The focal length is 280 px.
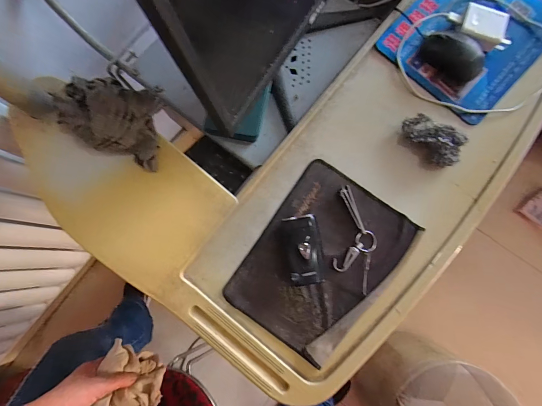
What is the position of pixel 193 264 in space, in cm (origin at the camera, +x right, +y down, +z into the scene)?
(-10.7, 8.5, 39.5)

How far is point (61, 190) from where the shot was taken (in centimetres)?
36.2

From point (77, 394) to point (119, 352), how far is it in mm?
75

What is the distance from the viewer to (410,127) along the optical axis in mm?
424

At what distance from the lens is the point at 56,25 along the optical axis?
0.51m

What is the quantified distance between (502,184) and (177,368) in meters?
0.69

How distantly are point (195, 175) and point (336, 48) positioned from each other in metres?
0.33

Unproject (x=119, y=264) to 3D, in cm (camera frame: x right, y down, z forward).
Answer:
(-19.8, 8.1, 37.3)

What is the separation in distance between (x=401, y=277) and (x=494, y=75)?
1.150ft

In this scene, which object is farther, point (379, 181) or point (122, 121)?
point (379, 181)

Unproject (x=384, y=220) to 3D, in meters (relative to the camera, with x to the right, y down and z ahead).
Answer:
(0.164, 0.025, 0.411)

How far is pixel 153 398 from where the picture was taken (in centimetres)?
46.2

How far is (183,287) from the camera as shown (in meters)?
0.39

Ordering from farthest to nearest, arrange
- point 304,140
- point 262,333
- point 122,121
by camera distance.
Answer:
point 304,140
point 262,333
point 122,121

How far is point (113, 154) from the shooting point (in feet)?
1.24

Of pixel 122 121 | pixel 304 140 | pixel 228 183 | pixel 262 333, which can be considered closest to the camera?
pixel 122 121

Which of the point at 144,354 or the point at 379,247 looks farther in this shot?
the point at 144,354

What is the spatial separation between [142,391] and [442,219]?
535 millimetres

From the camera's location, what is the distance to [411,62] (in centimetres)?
45.2

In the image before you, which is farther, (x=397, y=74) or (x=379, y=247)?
(x=397, y=74)

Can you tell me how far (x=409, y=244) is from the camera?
40.6cm

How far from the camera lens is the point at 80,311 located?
3.651 ft

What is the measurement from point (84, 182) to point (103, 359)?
29.4 centimetres
